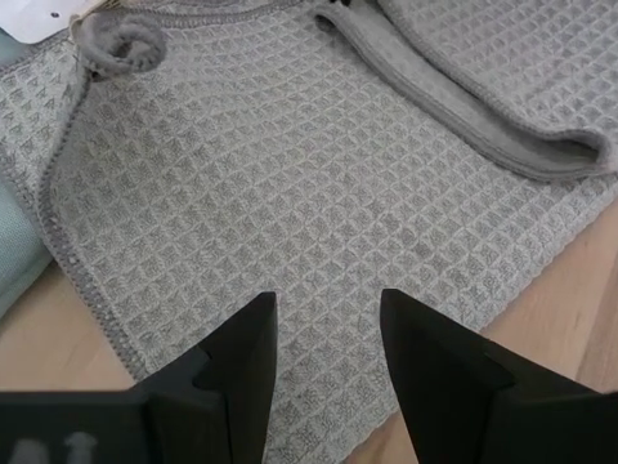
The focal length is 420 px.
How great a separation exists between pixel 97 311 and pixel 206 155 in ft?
0.208

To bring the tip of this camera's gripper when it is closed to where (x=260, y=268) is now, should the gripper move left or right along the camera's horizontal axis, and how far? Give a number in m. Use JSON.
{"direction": "left", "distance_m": 0.021}

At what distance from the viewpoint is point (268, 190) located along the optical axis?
15.1cm

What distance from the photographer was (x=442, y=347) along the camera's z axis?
7.3cm

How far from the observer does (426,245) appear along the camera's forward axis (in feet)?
0.499

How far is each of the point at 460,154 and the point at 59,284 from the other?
0.159 metres

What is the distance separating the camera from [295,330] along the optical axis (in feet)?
0.444

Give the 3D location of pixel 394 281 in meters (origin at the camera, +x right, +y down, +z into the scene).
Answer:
(0.029, 0.017, 0.146)

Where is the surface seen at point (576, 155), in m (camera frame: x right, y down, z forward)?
(0.105, -0.030, 0.168)

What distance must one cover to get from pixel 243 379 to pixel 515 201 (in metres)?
0.139

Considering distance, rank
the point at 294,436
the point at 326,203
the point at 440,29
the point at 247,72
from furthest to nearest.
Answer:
the point at 440,29 → the point at 247,72 → the point at 326,203 → the point at 294,436

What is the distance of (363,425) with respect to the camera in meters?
0.126

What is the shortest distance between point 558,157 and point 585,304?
0.191 ft

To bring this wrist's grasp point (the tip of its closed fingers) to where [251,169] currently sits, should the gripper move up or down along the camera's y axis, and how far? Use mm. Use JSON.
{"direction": "up", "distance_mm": 43}

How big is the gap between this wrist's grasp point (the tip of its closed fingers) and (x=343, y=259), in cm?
3.9

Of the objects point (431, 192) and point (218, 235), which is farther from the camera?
point (431, 192)

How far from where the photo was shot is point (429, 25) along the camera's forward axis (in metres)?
0.200

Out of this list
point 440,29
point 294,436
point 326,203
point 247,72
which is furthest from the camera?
point 440,29

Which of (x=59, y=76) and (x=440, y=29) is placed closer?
(x=59, y=76)

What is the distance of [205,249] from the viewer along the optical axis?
0.458ft

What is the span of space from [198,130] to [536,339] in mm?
137

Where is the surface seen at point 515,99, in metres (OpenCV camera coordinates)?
(0.087, -0.056, 0.180)

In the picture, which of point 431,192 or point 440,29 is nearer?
point 431,192

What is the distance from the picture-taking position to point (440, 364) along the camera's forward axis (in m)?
0.073

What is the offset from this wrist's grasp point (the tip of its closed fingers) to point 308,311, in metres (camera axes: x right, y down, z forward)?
(-0.005, 0.006, 0.028)

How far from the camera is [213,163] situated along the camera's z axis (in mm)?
147

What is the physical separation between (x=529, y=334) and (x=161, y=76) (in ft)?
0.519
